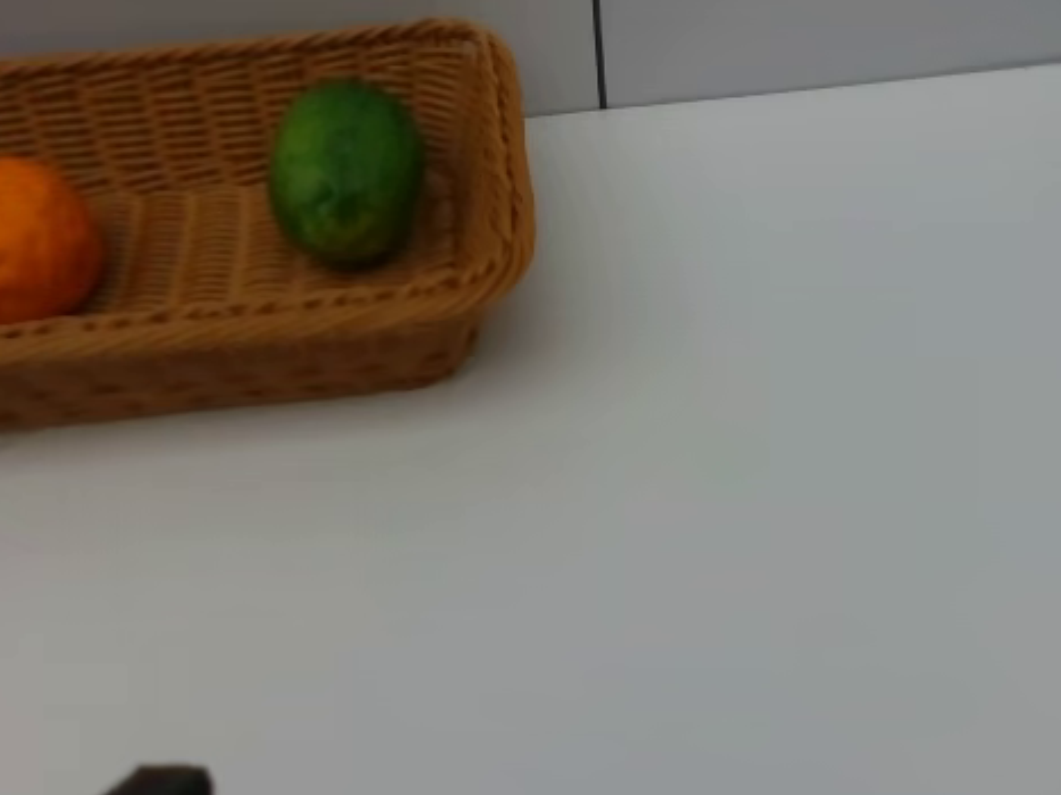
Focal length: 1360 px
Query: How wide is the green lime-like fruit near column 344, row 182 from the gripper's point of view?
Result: 5.4 cm.
